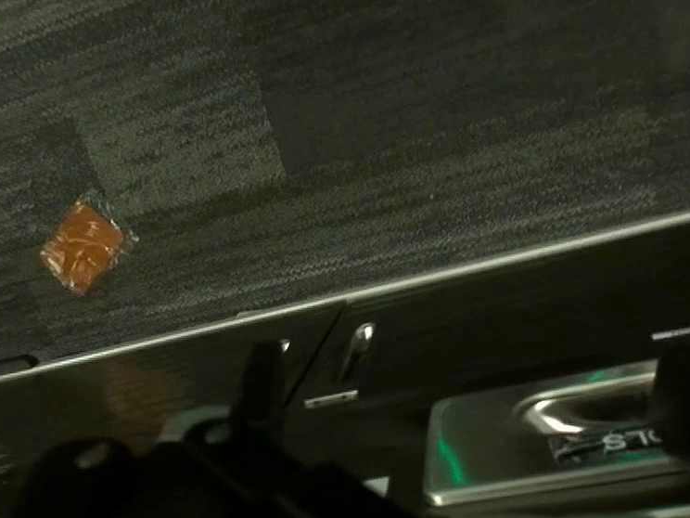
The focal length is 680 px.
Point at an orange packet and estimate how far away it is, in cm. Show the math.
Pixel: (83, 248)
Edges: (56, 230), (109, 269)
Span in pixels = sqrt((109 - 56)^2 + (269 - 230)^2) = 66 px
Actual span ≈ 10.4 cm
Depth = focal length * actual span / span in pixels = 680 * 10.4 / 66 = 107.2 cm
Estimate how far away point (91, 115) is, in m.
1.046
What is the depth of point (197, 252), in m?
1.099
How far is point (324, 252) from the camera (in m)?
1.067
